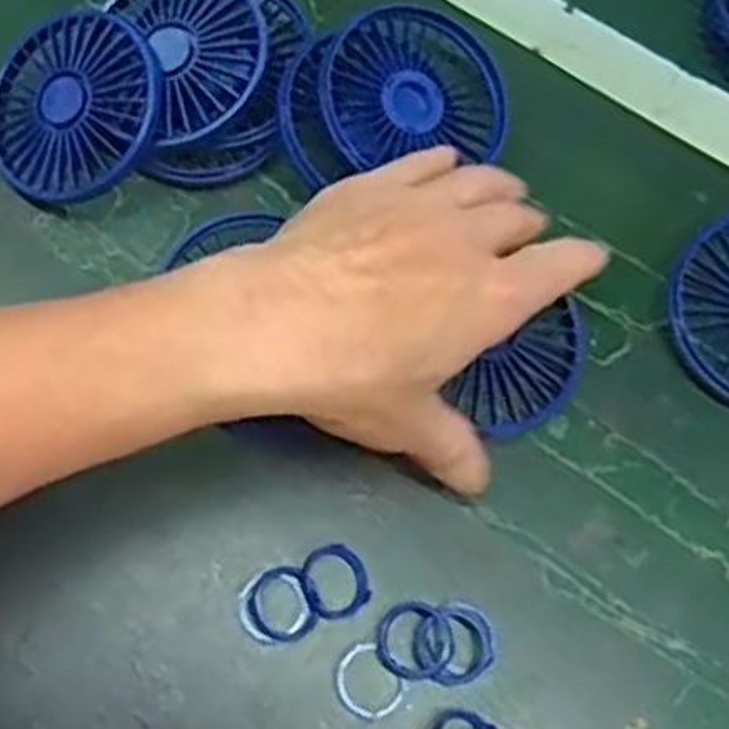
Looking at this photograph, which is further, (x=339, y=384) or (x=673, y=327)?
(x=673, y=327)

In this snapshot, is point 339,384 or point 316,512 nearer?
point 339,384

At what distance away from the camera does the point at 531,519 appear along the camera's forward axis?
434 mm

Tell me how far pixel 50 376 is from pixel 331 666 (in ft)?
0.58

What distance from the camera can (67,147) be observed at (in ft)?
1.42

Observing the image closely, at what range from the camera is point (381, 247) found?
34.0 centimetres

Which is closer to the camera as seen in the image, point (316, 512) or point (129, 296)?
point (129, 296)

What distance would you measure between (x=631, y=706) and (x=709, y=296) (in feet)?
0.56

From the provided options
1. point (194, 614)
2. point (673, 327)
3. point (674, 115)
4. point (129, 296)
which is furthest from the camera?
point (674, 115)

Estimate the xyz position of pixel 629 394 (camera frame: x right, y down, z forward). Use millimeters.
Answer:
(108, 11, 453)

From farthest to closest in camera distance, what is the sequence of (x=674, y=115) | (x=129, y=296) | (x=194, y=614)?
(x=674, y=115), (x=194, y=614), (x=129, y=296)

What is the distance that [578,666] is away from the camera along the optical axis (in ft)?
1.38

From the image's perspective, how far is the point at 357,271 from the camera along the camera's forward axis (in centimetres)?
32.9

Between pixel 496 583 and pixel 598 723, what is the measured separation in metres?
0.06

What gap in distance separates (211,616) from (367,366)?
0.14m

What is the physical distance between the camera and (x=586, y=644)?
1.384 ft

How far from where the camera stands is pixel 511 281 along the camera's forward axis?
1.190 ft

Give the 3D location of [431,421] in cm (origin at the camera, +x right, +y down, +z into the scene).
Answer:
(2.2, 1.9, 37.1)

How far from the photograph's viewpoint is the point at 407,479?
42.7 cm

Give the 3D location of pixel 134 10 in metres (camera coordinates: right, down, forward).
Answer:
(-0.105, -0.162, 0.450)

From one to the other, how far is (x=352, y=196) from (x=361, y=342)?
65mm

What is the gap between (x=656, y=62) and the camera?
1.695ft
